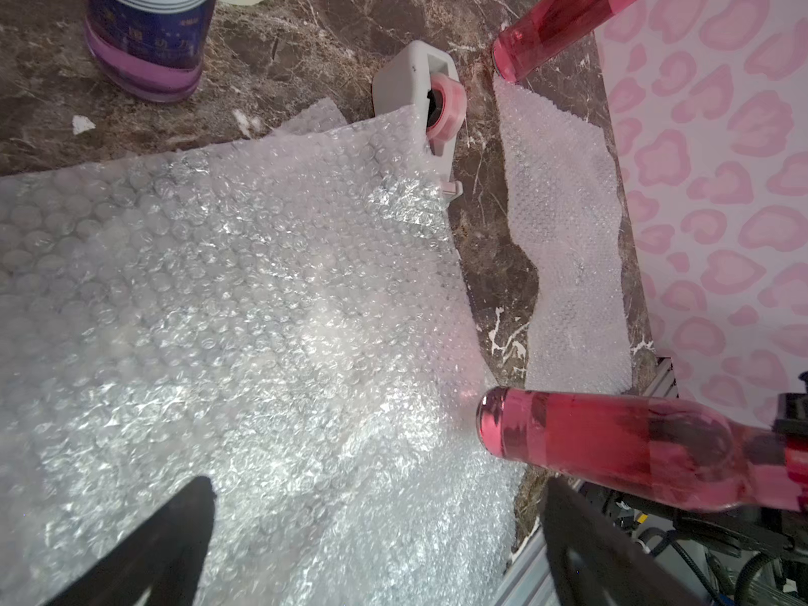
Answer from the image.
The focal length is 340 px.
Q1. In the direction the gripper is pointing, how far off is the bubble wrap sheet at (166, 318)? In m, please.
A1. 0.103 m

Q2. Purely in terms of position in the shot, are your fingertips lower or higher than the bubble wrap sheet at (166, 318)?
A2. lower

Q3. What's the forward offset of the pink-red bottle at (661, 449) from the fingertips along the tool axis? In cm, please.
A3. 6.4 cm

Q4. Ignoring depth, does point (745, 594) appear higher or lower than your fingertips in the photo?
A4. lower

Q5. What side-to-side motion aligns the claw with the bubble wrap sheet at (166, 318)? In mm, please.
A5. 116 mm to the left

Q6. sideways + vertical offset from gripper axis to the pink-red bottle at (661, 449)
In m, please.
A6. 0.151 m to the right, 0.057 m down

